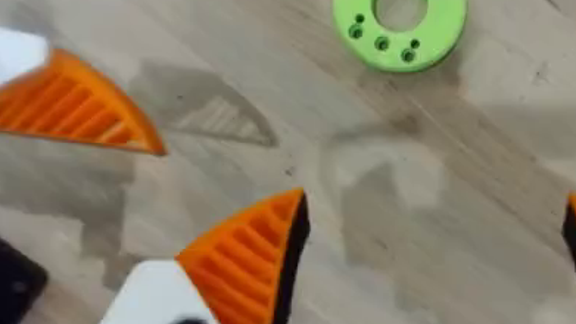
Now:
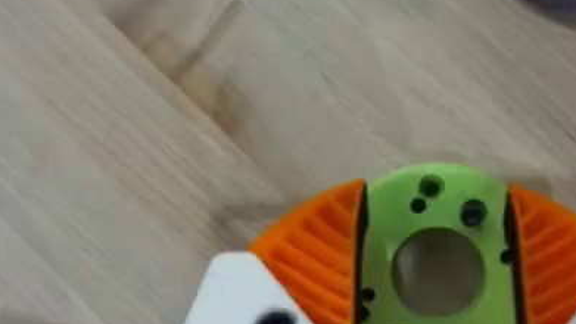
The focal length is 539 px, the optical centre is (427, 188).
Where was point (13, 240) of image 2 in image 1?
[142, 17]
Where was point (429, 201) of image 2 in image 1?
out of view
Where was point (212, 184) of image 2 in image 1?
out of view
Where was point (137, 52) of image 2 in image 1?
out of view
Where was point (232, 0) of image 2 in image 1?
out of view
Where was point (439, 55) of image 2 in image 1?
out of view
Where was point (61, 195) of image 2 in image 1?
out of view
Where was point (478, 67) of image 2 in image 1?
out of view
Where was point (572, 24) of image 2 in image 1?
out of view
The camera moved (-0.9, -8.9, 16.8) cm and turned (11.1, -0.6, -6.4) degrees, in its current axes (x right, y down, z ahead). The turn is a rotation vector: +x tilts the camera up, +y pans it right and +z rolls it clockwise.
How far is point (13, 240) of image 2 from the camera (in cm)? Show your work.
In image 1: (142, 17)
Lens distortion: small
With the camera's turn undone = (142, 17) rotated by (-11.1, 0.6, 6.4) degrees = (176, 99)
Disparity in x = 176 - 13 = 163 px
Pixels from centre = 176 - 427 = -251 px
Depth = (focal length * move right - pixels from centre * move ahead) / disparity = (539 * (-0.9) - (-251) * 16.8) / 163 = (-485.1 - (-4216.8)) / 163 = 3731.7 / 163 = 22.9 cm
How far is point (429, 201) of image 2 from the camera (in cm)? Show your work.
In image 1: out of view, so can't triangulate
Depth by eye: about 21.0 cm
